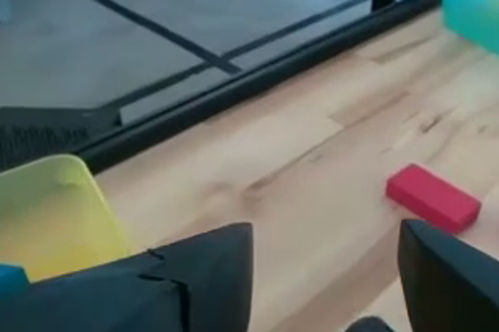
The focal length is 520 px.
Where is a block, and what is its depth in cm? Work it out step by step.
Pixel: (425, 194)
Endpoints: (393, 176), (473, 222)
Apparent span = sqrt((473 - 393)^2 + (222 - 176)^2) = 92 px
Actual span ≈ 6.3 cm
Distance from the camera = focal length * actual span / apparent span = 520 * 6.3 / 92 = 35.6 cm
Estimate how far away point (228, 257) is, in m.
0.087
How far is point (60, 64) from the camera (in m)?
2.362
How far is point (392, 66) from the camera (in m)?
0.551
